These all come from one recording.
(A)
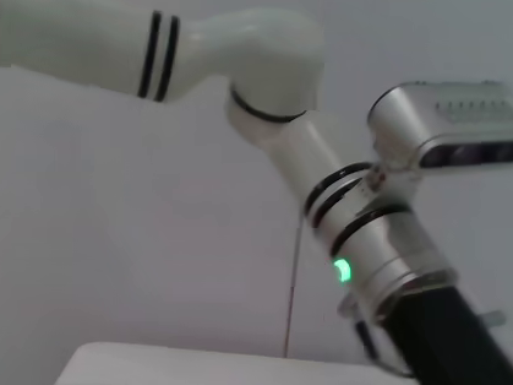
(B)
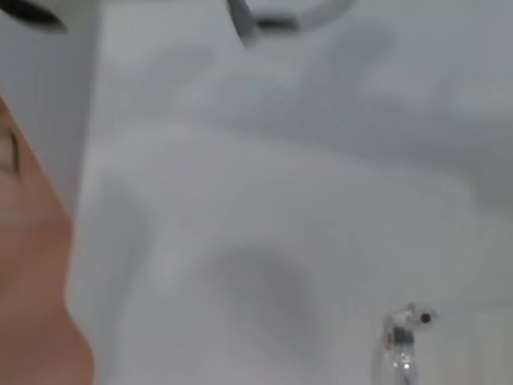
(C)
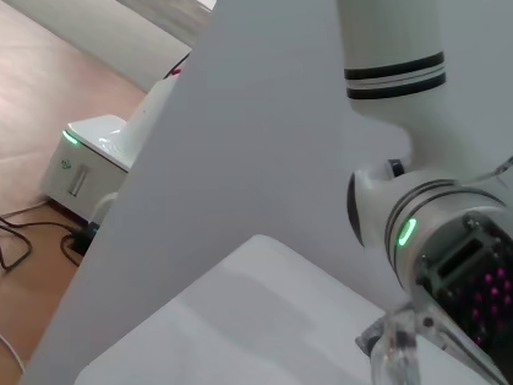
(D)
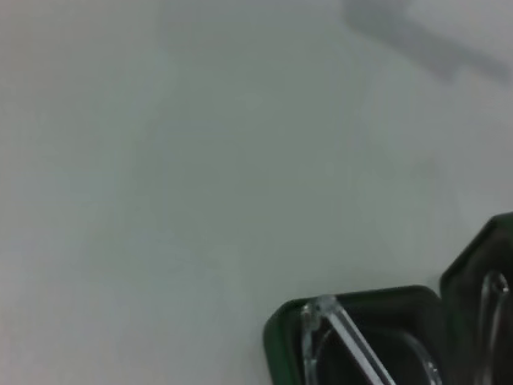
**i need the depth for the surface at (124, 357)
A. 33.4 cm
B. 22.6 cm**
B.

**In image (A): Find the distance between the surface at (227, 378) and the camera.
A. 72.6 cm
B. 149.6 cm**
A.

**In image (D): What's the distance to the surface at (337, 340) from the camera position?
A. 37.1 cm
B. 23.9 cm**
B.

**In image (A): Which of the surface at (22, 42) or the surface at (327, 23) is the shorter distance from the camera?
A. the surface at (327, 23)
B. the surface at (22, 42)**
B.

